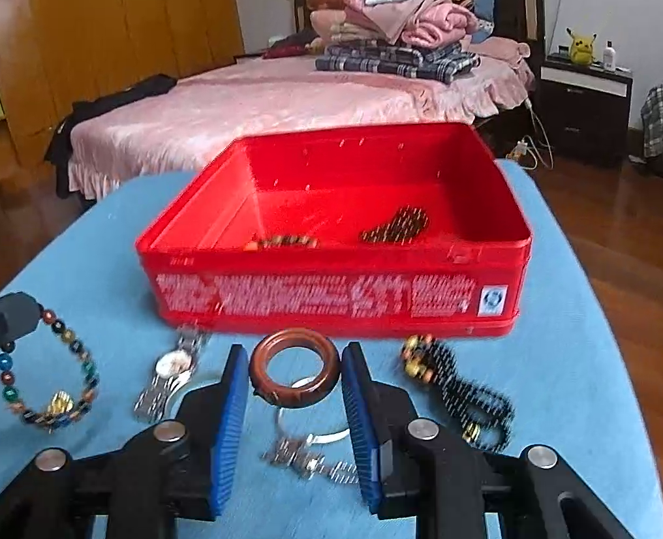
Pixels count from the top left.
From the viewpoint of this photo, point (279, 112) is 94 cm away.
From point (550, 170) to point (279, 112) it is 132 cm.
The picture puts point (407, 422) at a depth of 8 cm.
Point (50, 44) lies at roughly 207 cm from the camera.
